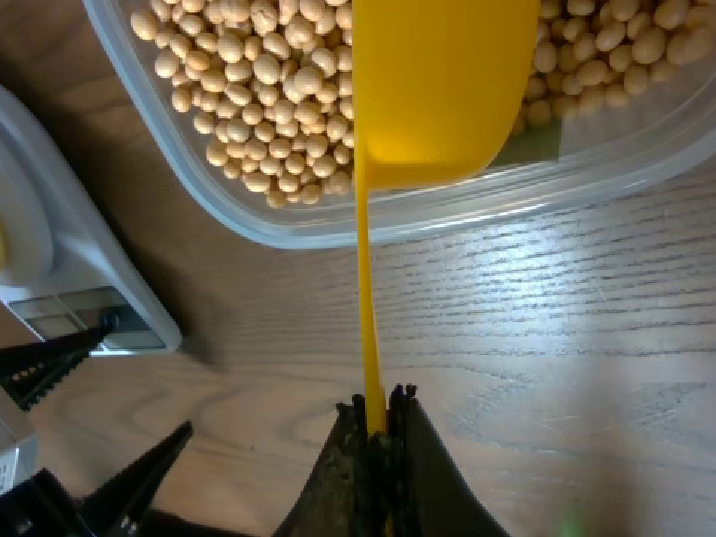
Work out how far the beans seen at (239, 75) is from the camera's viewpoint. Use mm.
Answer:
139
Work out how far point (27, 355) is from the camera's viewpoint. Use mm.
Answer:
304
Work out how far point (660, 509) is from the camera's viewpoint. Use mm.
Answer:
248
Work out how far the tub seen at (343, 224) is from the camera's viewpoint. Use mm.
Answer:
143
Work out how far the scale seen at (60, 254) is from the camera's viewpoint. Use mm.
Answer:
302
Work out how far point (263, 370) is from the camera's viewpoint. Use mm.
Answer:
323
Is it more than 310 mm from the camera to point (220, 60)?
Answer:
no
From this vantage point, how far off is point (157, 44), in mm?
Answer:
140
